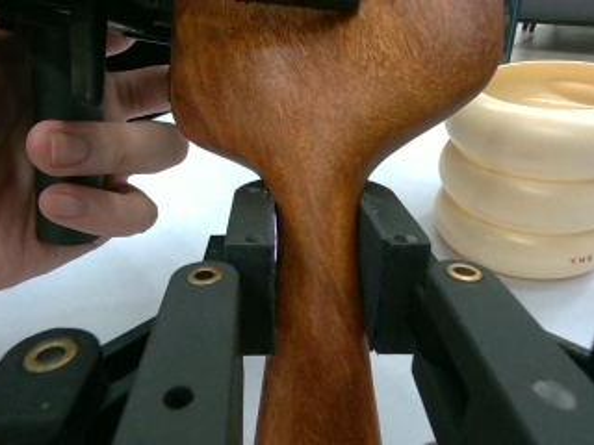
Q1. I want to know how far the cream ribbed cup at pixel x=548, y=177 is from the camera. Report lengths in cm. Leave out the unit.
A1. 19.4

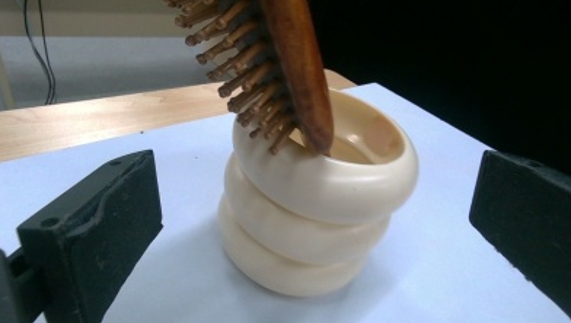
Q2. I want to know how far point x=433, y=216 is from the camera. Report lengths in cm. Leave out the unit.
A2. 29.0

